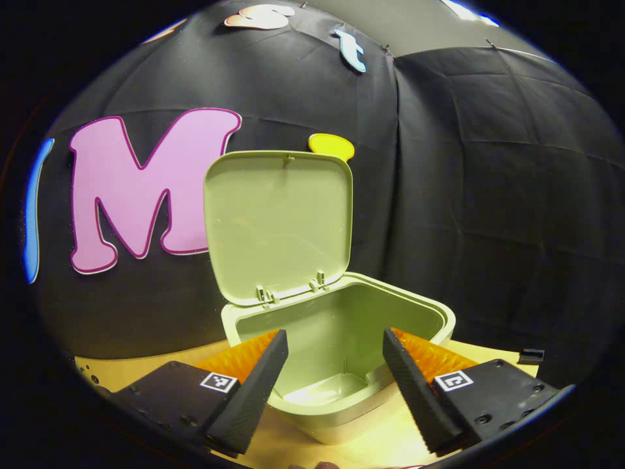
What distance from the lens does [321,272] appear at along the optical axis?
0.280 m

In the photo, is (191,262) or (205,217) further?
(191,262)

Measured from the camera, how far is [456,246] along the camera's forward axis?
0.629m

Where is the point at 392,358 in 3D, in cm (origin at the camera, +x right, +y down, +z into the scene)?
(4.7, 8.7, 10.0)

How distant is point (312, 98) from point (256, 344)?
561 millimetres

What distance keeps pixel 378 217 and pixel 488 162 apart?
0.489 meters

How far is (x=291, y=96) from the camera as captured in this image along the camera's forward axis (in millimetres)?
386

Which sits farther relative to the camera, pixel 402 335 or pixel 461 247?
pixel 461 247

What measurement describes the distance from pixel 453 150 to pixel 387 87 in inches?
15.05

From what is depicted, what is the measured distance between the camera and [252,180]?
216 millimetres

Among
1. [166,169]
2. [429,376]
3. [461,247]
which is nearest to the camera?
[429,376]

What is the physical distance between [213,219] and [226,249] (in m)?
0.040

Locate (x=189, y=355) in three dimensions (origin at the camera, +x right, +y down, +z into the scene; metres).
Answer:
(-0.299, 0.313, 0.346)

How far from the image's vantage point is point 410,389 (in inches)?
2.46

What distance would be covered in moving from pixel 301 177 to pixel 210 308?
0.332 metres

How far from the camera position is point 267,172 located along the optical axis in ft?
0.733

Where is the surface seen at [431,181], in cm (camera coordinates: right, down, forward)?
(43.4, -22.8, 65.8)

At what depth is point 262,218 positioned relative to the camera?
0.762ft

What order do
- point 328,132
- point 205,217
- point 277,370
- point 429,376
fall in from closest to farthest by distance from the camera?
point 429,376 < point 277,370 < point 205,217 < point 328,132

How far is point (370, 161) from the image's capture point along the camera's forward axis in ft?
1.967

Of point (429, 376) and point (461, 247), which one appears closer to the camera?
point (429, 376)

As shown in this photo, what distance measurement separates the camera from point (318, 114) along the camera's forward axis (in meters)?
0.447

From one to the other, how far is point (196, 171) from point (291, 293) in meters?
0.276
